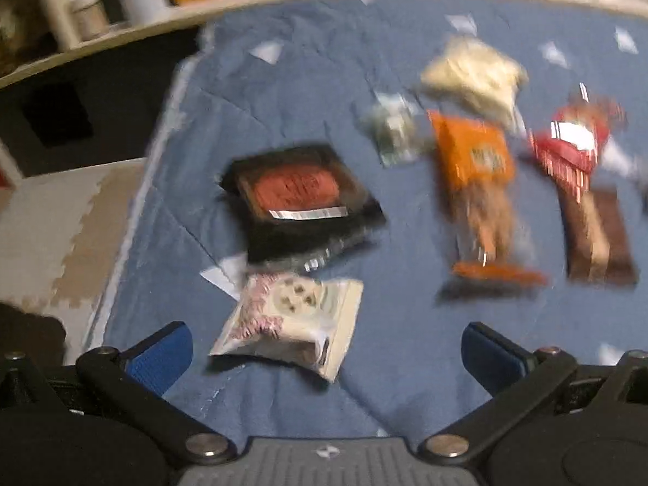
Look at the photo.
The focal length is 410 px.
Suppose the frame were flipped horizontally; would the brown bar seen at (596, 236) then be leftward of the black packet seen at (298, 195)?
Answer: yes
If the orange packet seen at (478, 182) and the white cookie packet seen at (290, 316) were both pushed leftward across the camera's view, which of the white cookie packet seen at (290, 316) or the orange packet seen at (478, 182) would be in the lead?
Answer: the white cookie packet
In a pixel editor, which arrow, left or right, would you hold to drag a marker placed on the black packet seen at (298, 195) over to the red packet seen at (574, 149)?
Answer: right
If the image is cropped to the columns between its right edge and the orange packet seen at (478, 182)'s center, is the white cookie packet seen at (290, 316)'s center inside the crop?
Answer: no
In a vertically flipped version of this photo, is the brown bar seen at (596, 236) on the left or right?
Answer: right
